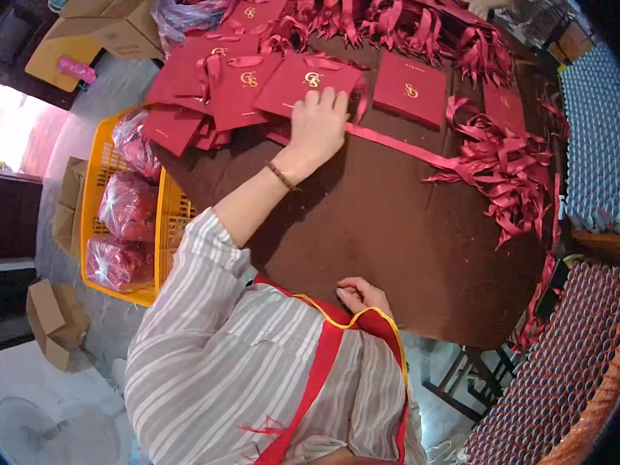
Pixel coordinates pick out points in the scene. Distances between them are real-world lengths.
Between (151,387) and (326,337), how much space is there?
0.554 ft

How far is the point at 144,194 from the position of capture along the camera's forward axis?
621mm

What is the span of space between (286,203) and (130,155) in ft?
1.744

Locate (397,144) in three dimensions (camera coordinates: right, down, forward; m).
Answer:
(0.165, -0.163, 0.404)

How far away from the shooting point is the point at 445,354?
0.907 meters

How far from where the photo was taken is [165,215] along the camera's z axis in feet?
1.978

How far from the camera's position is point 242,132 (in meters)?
0.407

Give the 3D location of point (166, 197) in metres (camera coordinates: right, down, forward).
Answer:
(-0.416, -0.105, 0.601)

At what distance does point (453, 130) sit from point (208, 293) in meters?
0.515

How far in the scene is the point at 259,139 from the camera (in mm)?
416

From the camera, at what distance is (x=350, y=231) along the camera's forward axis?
0.417m

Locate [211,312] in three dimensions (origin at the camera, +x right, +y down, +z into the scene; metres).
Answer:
(-0.105, 0.086, 0.231)

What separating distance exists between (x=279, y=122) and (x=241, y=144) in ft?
0.270

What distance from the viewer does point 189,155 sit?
0.421 meters

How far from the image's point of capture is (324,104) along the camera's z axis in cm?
30.4

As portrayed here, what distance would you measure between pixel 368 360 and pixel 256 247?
0.287 metres

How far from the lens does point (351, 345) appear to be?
23.7cm

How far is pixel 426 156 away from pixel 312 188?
0.747ft
